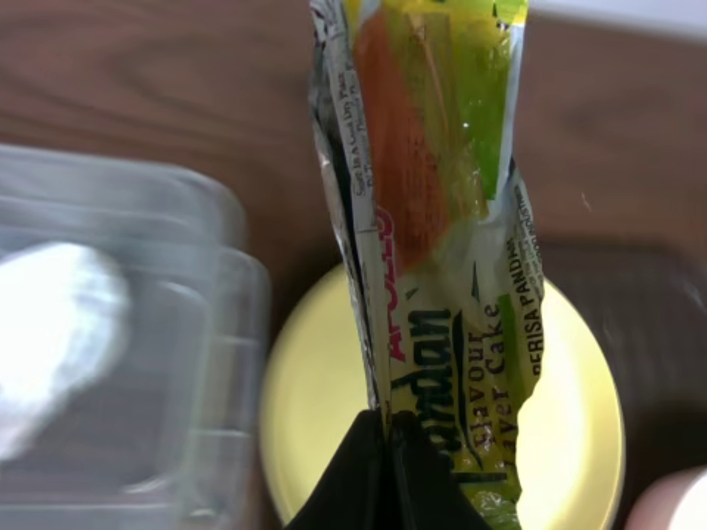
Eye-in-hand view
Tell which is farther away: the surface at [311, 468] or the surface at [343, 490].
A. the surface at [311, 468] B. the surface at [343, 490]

A.

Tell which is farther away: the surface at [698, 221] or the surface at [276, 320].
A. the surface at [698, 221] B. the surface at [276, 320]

A.

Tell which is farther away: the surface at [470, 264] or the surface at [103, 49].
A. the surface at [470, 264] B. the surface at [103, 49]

B.

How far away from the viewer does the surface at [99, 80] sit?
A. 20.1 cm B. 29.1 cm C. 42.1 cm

B.

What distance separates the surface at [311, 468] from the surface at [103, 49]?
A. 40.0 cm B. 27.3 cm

B.

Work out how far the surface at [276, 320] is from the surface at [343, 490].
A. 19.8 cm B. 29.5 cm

A.

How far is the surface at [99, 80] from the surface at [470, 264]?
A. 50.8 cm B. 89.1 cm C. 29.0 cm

C.

